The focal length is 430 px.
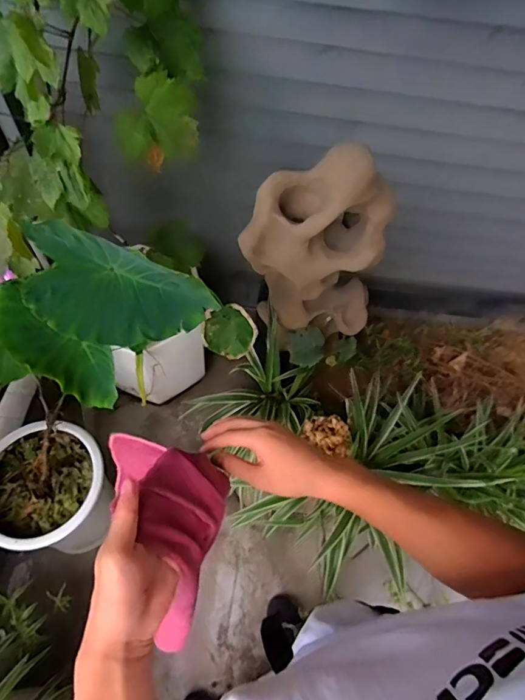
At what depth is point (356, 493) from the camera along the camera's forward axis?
440 millimetres

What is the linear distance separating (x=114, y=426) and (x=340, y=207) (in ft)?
3.541

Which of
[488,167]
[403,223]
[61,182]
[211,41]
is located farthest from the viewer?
[403,223]

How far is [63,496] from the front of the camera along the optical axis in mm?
1105

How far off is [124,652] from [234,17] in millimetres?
1278

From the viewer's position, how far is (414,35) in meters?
1.055

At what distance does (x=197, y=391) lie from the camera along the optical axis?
1.602 m

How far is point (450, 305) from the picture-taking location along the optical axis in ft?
5.683

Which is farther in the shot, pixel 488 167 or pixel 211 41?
pixel 488 167

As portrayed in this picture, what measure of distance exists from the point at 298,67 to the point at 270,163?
0.937 ft

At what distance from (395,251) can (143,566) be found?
152.1 centimetres

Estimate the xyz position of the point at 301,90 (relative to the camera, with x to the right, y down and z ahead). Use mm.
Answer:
(110, -737, 1224)

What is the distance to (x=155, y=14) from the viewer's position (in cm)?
83.4

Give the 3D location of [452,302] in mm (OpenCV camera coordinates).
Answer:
(760, -191, 1723)

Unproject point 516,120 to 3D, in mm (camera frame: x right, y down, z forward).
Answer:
(687, -621, 1166)

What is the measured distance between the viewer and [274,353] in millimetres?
1297

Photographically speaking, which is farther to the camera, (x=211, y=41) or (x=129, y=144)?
(x=211, y=41)

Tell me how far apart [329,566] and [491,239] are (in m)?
1.212

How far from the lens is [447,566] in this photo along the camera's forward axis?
0.424m

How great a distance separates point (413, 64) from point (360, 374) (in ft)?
2.958

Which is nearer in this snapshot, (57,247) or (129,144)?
(57,247)

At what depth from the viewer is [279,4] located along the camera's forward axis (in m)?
1.036

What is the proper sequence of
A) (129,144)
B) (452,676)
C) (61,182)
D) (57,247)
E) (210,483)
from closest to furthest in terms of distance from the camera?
(452,676) < (210,483) < (57,247) < (61,182) < (129,144)
